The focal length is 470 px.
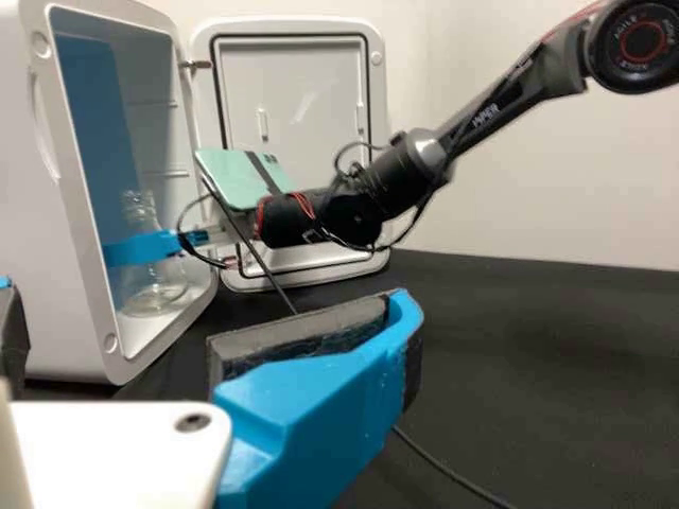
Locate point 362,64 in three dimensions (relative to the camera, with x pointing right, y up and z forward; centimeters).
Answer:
(3.5, 26.5, 65.8)

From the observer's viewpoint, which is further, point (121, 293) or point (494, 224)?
point (494, 224)

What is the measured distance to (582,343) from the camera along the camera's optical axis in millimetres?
519

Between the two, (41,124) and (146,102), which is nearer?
(41,124)

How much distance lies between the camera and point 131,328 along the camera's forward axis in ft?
1.77

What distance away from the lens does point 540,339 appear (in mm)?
528

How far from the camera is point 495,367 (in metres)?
0.48

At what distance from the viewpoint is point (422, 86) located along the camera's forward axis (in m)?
0.75

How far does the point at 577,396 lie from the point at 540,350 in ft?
0.26

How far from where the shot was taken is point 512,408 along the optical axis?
0.42 meters

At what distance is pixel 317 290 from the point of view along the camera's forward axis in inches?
27.33

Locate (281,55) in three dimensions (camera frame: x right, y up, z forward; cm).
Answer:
(-7.2, 26.3, 62.6)

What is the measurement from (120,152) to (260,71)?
20.4 centimetres

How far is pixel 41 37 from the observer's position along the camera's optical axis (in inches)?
14.72

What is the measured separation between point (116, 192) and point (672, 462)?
2.002 ft

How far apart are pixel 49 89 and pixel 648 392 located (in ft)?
1.87

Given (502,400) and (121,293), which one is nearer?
(502,400)
